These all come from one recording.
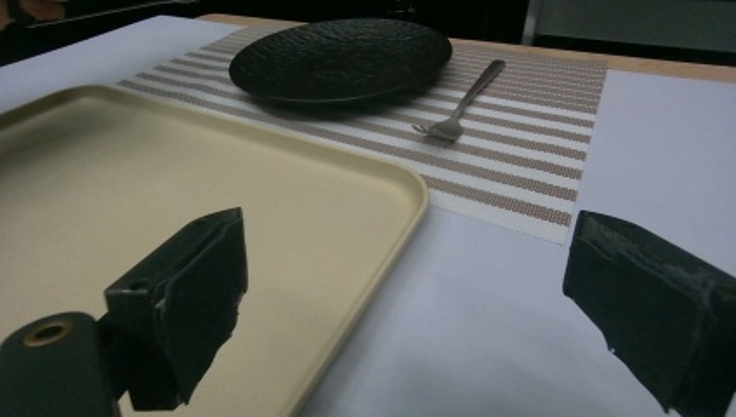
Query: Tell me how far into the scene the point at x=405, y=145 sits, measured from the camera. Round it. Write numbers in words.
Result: Twenty-seven centimetres.
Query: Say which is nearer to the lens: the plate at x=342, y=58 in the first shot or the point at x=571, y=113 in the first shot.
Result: The point at x=571, y=113 in the first shot.
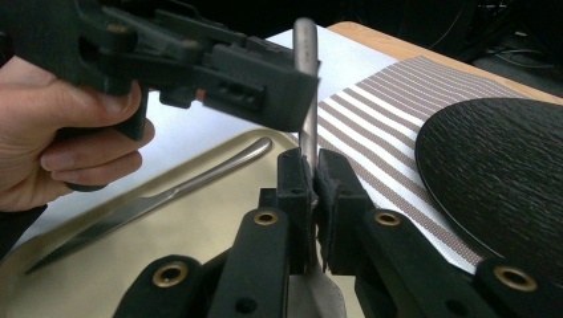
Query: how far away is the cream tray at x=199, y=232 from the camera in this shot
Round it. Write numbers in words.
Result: Twenty-four centimetres.
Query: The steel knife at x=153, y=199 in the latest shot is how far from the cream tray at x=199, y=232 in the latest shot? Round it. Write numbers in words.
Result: Six centimetres.
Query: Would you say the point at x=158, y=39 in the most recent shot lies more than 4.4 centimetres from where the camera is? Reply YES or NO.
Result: YES.
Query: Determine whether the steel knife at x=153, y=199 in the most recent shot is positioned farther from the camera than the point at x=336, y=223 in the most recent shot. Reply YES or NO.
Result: YES.
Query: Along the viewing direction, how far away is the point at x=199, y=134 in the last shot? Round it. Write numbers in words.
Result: Thirty-four centimetres.
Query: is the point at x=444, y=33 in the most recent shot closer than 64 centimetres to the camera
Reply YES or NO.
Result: NO.
